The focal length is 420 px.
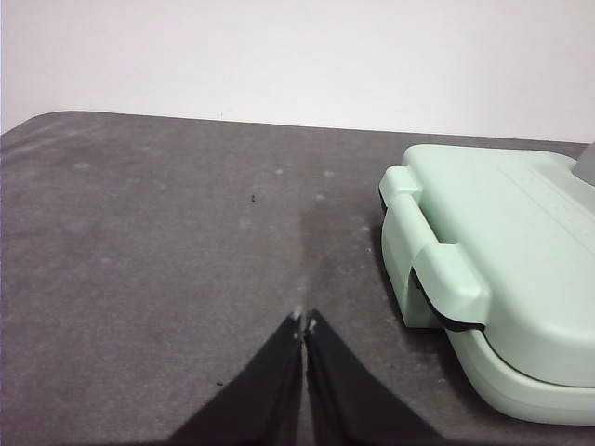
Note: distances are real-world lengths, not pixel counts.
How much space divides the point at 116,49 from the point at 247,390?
2.207 ft

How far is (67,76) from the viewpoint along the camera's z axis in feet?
2.101

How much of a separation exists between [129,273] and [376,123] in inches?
19.91

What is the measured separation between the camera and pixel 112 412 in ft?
0.764

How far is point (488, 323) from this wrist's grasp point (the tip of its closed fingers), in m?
0.139

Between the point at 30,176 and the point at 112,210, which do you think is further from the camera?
the point at 30,176

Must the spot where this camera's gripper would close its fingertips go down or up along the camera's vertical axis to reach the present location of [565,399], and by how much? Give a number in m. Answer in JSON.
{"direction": "down", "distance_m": 0.055}

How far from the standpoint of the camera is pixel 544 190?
1.059 feet

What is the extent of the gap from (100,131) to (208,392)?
49.1cm

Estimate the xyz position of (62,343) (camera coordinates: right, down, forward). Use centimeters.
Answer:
(-15.4, 7.6, 27.0)

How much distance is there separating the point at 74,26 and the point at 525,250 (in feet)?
2.145

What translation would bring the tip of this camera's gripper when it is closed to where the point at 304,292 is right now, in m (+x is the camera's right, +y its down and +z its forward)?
(-0.001, 0.025, 0.211)

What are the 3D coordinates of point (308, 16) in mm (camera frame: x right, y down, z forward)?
(5, -304, 622)

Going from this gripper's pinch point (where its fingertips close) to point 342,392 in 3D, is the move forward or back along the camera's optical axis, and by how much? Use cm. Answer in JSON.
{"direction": "back", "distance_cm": 4.5}

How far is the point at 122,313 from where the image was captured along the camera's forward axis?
0.298m

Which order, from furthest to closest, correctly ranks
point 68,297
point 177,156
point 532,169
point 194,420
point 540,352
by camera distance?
point 177,156 → point 532,169 → point 68,297 → point 540,352 → point 194,420

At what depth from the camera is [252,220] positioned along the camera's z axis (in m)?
0.424

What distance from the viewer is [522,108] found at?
0.715 meters

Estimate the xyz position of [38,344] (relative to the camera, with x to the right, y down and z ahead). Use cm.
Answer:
(-16.8, 7.6, 26.8)

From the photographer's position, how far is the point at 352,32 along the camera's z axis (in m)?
0.638

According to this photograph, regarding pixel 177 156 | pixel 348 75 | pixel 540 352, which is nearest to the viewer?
pixel 540 352

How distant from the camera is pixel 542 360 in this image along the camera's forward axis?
0.645ft

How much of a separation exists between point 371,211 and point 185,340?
0.253 meters

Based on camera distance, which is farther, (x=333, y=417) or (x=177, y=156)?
(x=177, y=156)

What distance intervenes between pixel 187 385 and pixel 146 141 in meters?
0.427

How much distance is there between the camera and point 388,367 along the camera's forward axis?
276 millimetres

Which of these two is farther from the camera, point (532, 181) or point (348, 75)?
point (348, 75)
